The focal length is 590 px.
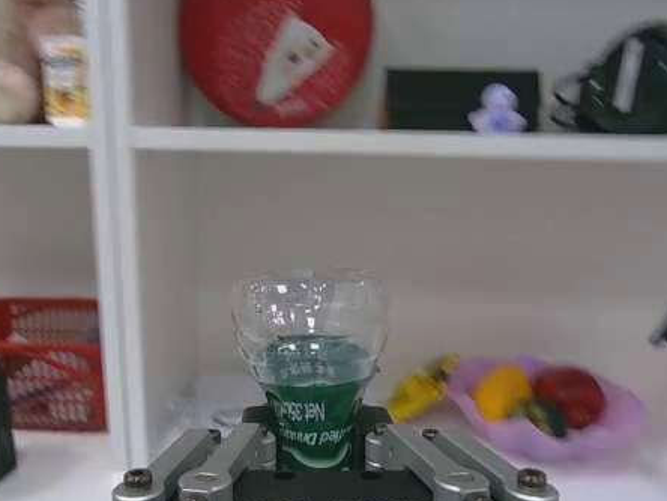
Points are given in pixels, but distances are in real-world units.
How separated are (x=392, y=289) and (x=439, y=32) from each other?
316 mm

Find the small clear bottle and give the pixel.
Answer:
(307,354)

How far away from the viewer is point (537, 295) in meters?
0.786

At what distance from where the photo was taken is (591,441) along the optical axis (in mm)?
602

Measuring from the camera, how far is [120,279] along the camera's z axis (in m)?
0.533

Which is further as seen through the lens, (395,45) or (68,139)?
(395,45)

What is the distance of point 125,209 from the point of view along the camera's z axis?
0.519m

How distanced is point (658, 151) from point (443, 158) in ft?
0.882

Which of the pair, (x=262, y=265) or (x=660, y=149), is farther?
(x=262, y=265)

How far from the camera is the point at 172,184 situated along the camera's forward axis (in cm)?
64.1

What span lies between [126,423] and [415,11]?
1.834 ft

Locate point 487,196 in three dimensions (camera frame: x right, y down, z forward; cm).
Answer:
(19.1, -6.7, 75.8)

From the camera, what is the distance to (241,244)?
30.29 inches

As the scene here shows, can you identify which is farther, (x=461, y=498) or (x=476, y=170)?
(x=476, y=170)

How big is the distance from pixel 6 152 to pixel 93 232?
0.495 feet

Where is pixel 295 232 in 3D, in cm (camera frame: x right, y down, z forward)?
(-5.1, -2.3, 76.5)

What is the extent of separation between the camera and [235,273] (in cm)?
77.4

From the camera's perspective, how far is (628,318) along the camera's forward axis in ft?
2.604
